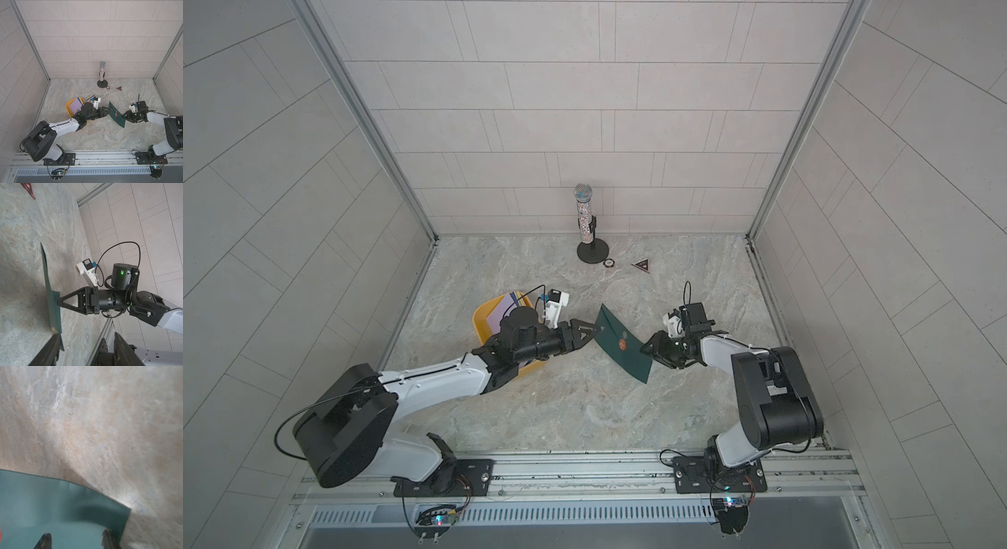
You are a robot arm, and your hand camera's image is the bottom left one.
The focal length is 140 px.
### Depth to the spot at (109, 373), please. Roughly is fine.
8 cm

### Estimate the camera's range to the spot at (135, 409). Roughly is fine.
7 cm

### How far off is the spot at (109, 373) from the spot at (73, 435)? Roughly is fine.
4 cm

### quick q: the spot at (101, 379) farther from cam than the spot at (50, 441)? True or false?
false

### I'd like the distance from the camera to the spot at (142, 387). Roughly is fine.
7 cm

